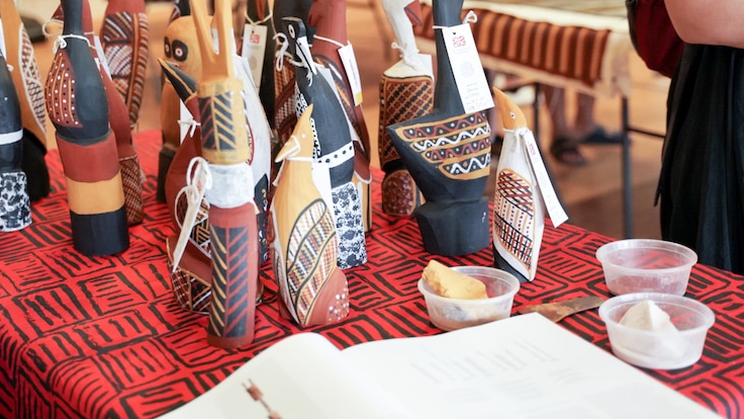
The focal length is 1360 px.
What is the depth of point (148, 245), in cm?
163.4
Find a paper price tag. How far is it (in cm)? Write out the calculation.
Position in the image: (467, 68)
Endpoints: (454, 26), (480, 109)
Span in the image = √((480 − 454)² + (109 − 26)²) = 87 px
True span ≈ 9.7 cm
Distance from the camera = focal length × true span ÷ span in the image = 1360 × 9.7 ÷ 87 = 151.6 cm
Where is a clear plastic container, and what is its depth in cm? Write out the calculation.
Position in the image: (658, 340)
Endpoints: (606, 327), (707, 334)
Span in the image = √((707 − 606)² + (334 − 327)²) = 101 px
True span ≈ 9.7 cm
Distance from the camera = focal length × true span ÷ span in the image = 1360 × 9.7 ÷ 101 = 130.6 cm
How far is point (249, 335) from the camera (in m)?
1.358
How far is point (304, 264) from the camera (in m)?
1.373
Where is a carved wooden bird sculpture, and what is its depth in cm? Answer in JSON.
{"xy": [226, 183], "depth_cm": 131.4}
